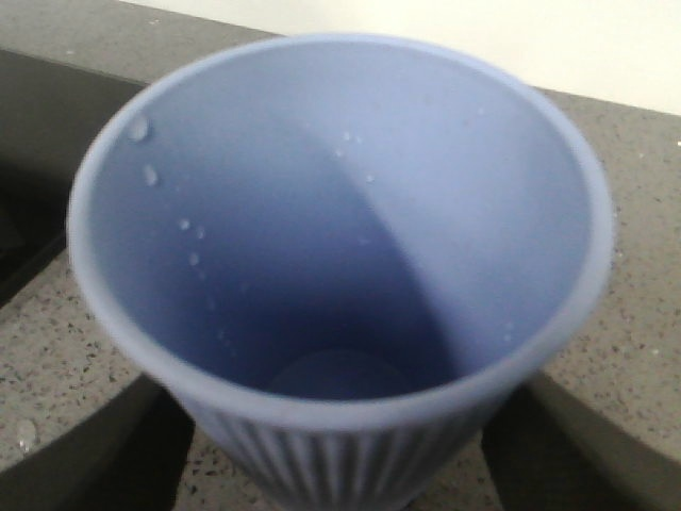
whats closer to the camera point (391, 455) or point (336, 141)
point (391, 455)
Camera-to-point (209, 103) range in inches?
4.0
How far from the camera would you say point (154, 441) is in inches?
3.5
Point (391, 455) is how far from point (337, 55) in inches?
3.1
